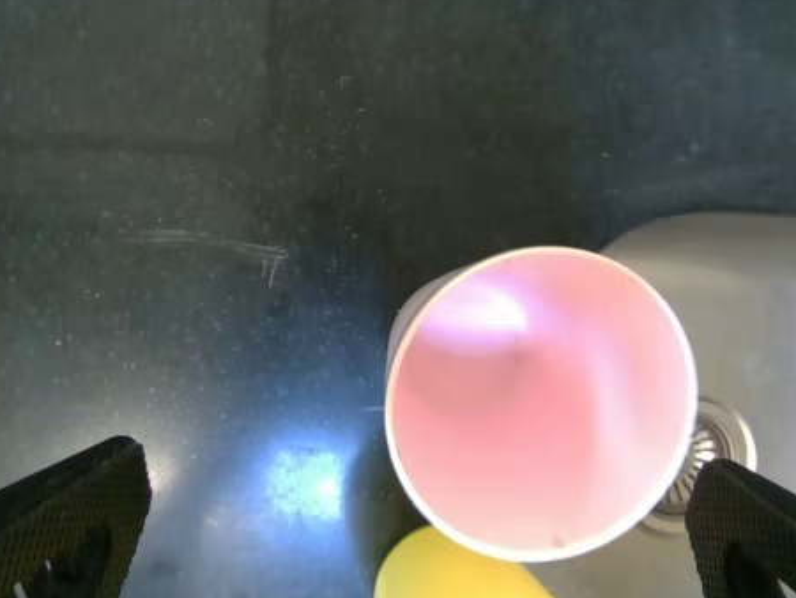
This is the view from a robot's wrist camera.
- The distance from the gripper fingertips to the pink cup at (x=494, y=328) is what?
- Around 4.9 inches to the pink cup at (x=494, y=328).
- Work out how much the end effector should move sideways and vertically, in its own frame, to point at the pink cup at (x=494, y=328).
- Go 1.2 inches right and 1.0 inches down.
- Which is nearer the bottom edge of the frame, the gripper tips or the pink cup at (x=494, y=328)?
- The gripper tips are nearer the bottom of the frame than the pink cup at (x=494, y=328).
